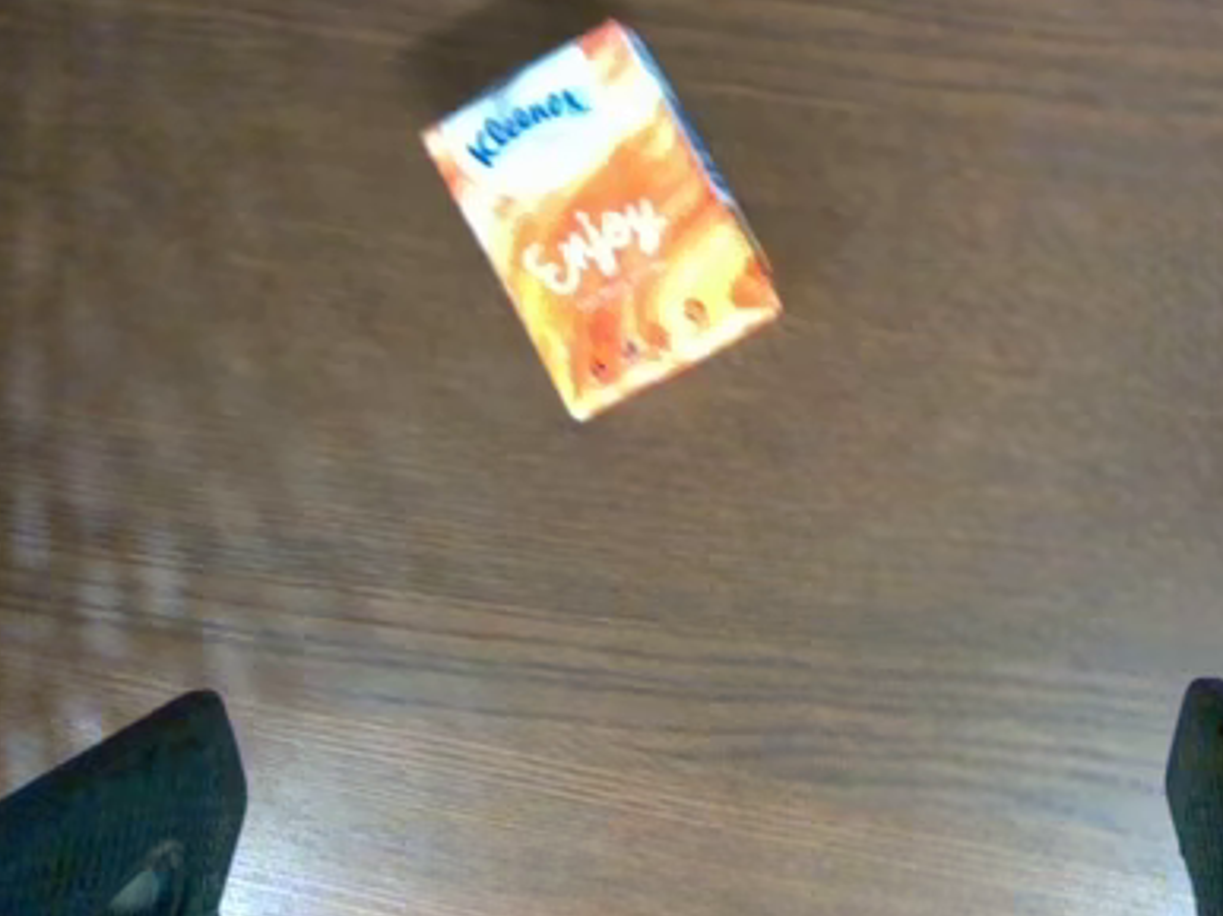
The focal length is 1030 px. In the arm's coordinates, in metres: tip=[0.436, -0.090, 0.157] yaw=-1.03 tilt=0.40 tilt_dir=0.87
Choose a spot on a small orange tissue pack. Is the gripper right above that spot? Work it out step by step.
Small orange tissue pack: pixel (606, 223)
Where the gripper would land: (797, 463)
Gap right in the image: about -0.042 m
Gap up in the image: about 0.058 m
Image right, in the arm's axes = (cos(yaw), sin(yaw)) = (cos(-1.03), sin(-1.03)) = (0.515, -0.857)
Image up, in the arm's axes = (-sin(yaw), cos(yaw)) = (0.857, 0.515)
Move = gap right * image right + gap up * image up = -0.042 * (0.515, -0.857) + 0.058 * (0.857, 0.515) = (0.028, 0.066) m
Target = tip + move = (0.436, -0.090) + (0.028, 0.066) = (0.464, -0.024) m
Distance to move = sqrt(0.028^2 + 0.066^2) = 0.072 m
Lined up (within 0.02 m)? 0.072 >= 0.02, so no
